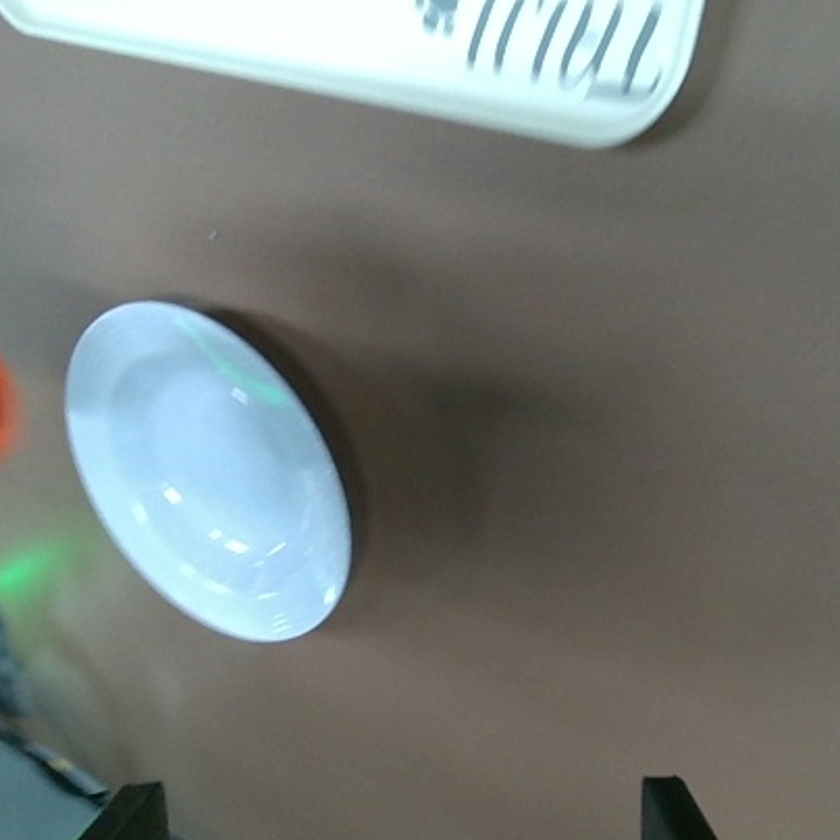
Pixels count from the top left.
pointing at the plate @ 208,473: required horizontal and vertical move
Answer:
left by 145 mm and up by 35 mm
gripper pushed 900 mm where it points... still short of the plate @ 208,473? Yes or no?
Answer:
no
